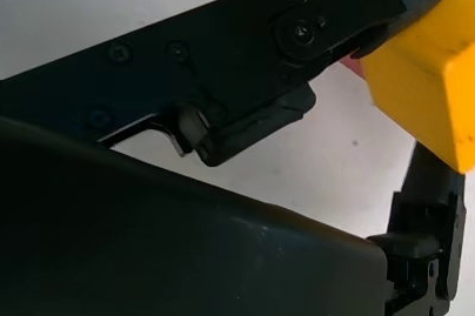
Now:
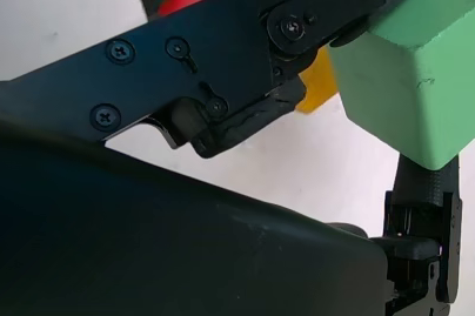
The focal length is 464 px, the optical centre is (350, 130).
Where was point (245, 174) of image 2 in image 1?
[353, 172]
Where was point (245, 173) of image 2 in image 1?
[354, 171]
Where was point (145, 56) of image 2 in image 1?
on the gripper
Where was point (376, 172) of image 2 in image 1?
out of view
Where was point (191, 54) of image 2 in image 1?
on the gripper
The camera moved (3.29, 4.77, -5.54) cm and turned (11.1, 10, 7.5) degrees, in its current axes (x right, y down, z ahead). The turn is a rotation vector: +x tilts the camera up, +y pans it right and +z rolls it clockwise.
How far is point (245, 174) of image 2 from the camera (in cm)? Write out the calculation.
In image 1: (353, 172)
Lens distortion: small
Corrected for the turn = (353, 172) rotated by (-11.1, -10, -7.5) degrees = (282, 271)
Shift in y = 271 - 174 = 97 px
Pixels from centre = 271 - 130 = 141 px
Depth = (focal length * move down - pixels from centre * move ahead) / shift = (464 * 4.77 - 141 * (-5.54)) / 97 = (2213.28 - (-781.14)) / 97 = 2994.42 / 97 = 30.9 cm
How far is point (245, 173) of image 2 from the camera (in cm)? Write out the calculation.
In image 1: (354, 171)
Lens distortion: small
Corrected for the turn = (354, 171) rotated by (-11.1, -10, -7.5) degrees = (283, 270)
Shift in y = 270 - 173 = 97 px
Pixels from centre = 270 - 130 = 140 px
Depth = (focal length * move down - pixels from centre * move ahead) / shift = (464 * 4.77 - 140 * (-5.54)) / 97 = (2213.28 - (-775.6)) / 97 = 2988.88 / 97 = 30.8 cm
